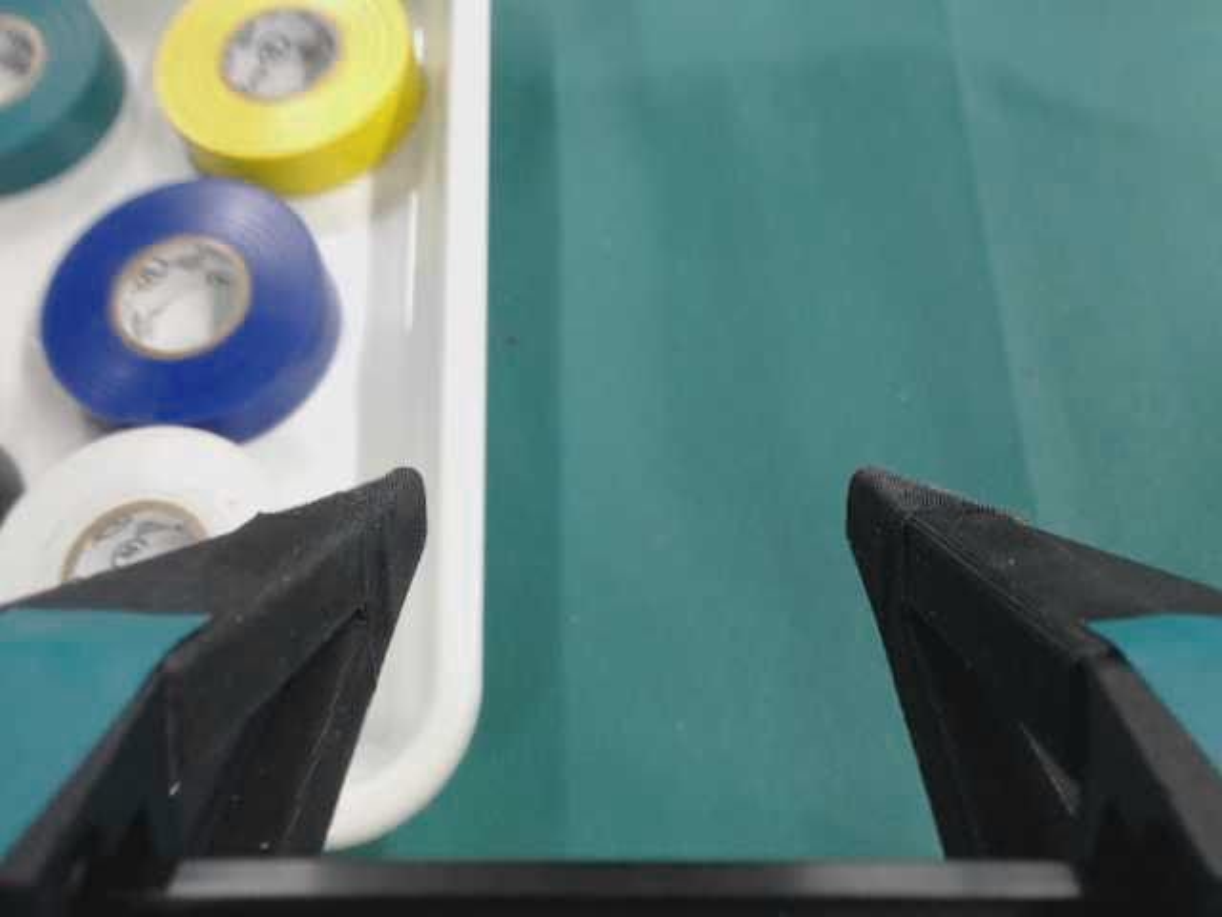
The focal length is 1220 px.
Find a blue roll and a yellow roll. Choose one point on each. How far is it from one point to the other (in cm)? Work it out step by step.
Blue roll: pixel (193, 310), depth ≈ 33.4 cm
Yellow roll: pixel (291, 96), depth ≈ 33.9 cm
Difference across the image ≈ 6.6 cm
Depth difference = 33.9 − 33.4 = 0.5 cm
Straight-line distance = √(difference across the image² + depth difference²) = √(6.6² + 0.5²) = 6.6 cm
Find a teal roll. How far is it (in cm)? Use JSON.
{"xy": [62, 67], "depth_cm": 35.1}
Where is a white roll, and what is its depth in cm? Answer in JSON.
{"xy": [146, 491], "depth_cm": 29.1}
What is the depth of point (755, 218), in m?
0.335
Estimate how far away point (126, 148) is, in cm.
36.0
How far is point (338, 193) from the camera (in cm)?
34.8
